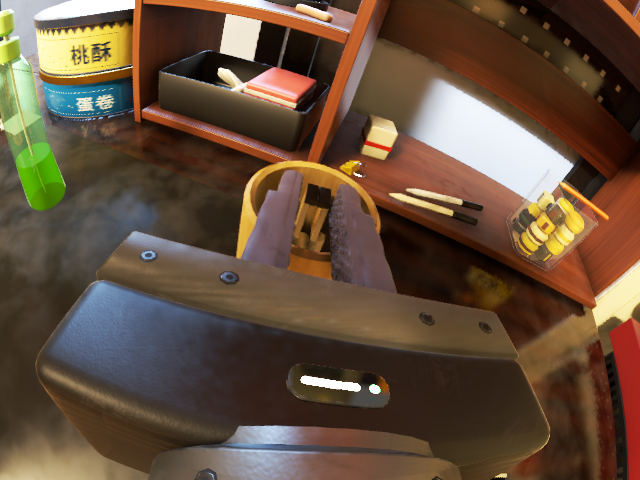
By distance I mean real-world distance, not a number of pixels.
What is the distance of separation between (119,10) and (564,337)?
0.773m

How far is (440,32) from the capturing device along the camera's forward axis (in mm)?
373

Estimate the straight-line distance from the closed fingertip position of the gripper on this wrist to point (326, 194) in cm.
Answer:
1.2

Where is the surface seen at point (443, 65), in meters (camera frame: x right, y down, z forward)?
(0.197, -0.279, 0.410)

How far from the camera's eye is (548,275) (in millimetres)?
384

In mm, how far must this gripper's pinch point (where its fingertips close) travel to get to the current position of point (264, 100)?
214

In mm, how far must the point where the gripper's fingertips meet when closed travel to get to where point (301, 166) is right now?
31

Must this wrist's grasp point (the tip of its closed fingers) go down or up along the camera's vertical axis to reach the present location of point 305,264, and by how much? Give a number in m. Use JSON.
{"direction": "down", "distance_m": 0.039}

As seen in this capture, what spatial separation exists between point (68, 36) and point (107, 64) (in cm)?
7.8

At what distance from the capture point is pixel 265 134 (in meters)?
0.366

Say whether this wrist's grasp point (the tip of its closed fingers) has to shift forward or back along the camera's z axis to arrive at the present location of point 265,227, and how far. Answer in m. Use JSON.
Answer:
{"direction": "back", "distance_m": 0.071}

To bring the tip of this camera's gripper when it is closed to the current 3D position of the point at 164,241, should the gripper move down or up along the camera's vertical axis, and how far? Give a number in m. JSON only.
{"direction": "down", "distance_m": 0.027}

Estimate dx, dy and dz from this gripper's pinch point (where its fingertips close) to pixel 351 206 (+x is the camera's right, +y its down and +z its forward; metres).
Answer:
(0.018, 0.010, -0.032)

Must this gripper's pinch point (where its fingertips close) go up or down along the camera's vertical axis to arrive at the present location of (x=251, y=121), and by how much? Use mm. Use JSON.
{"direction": "up", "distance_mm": 121}

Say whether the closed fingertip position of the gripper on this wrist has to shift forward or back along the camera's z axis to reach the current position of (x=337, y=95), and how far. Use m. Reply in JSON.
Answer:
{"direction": "forward", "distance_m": 0.112}

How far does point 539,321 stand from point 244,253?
0.431m

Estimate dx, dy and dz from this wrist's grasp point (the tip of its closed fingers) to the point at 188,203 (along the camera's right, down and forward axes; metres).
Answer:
(-0.139, -0.013, 0.125)

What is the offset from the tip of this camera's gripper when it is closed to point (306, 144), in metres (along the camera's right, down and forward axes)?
(-0.016, -0.103, 0.220)

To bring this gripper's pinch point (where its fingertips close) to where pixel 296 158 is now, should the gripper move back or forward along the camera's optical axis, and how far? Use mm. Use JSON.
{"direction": "forward", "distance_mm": 192}

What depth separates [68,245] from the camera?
0.231 m
